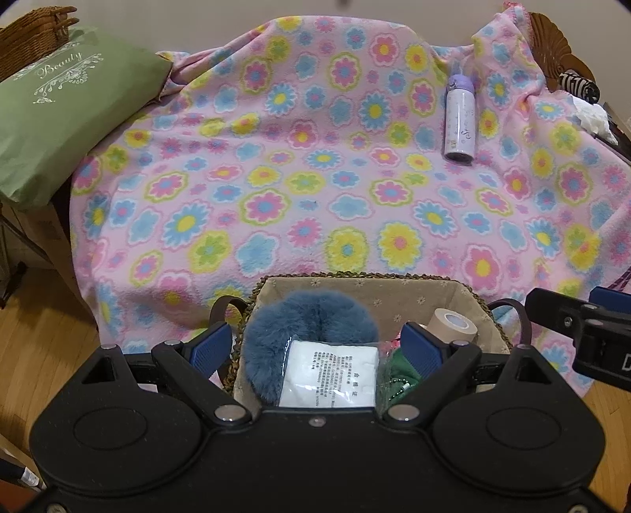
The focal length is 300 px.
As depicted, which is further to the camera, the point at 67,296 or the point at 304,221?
the point at 67,296

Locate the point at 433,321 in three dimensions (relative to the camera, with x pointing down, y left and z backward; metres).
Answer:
(0.061, -0.110, -0.262)

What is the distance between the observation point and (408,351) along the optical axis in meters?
0.130

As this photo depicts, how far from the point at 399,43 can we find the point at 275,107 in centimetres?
28.5

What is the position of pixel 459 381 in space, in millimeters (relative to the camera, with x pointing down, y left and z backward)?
(36, -41, -73)

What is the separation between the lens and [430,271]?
319 mm

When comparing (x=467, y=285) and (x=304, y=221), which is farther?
(x=304, y=221)

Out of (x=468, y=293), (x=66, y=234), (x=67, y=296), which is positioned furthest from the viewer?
(x=67, y=296)

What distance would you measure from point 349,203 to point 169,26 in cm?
59.6

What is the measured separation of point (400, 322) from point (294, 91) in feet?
1.523

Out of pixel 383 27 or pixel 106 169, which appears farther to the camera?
pixel 383 27

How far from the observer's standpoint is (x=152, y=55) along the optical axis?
1.469 ft

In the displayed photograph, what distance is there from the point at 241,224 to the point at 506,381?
13.08 inches

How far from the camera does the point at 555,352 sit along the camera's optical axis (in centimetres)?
28.6

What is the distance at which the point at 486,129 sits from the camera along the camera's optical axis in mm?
492

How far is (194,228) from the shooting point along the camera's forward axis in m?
0.348

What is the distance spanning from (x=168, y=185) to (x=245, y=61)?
300mm

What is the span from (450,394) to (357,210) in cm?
32.8

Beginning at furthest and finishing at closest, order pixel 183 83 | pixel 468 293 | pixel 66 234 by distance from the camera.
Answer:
pixel 183 83 > pixel 66 234 > pixel 468 293

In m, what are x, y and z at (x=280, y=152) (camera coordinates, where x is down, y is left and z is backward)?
(-0.192, 0.069, -0.508)

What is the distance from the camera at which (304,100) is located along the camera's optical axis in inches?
20.14

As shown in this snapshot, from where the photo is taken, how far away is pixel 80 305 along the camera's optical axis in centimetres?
85.3

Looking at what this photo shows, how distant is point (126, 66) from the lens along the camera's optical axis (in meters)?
0.383
